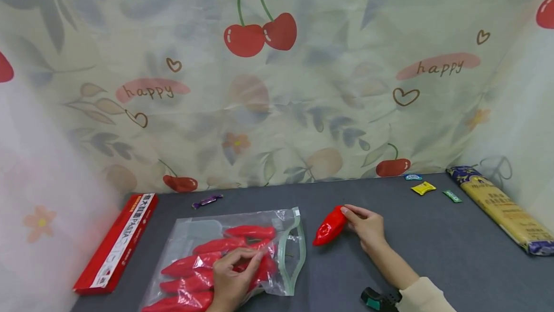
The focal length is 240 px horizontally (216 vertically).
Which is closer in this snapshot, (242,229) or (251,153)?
(242,229)

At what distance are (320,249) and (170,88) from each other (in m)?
0.511

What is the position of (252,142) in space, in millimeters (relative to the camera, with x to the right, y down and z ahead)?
(-63, -39, 614)

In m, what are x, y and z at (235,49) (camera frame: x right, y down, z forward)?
(-0.084, -0.235, 0.465)

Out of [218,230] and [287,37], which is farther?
[218,230]

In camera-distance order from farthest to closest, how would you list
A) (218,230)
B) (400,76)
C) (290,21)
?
(218,230)
(400,76)
(290,21)

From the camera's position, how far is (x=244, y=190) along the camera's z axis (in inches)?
28.24

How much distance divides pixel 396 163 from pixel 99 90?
79.0 centimetres

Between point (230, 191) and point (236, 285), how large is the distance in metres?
0.356

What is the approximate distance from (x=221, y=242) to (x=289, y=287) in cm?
21.1

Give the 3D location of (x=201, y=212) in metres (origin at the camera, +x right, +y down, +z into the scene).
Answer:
(-0.207, 0.171, 0.643)

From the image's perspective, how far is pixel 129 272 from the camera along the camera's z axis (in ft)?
1.672

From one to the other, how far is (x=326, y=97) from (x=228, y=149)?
0.285m

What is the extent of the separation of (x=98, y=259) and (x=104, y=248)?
1.14 inches

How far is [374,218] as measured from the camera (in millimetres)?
506

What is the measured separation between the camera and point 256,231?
21.73 inches

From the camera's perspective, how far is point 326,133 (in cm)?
62.0

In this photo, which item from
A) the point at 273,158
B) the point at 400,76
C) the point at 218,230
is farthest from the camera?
the point at 273,158

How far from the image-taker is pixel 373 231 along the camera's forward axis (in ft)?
1.590

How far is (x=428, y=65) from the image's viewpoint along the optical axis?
19.90 inches

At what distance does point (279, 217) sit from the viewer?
1.887 feet

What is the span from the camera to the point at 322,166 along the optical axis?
69.1 cm

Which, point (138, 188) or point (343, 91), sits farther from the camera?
point (138, 188)
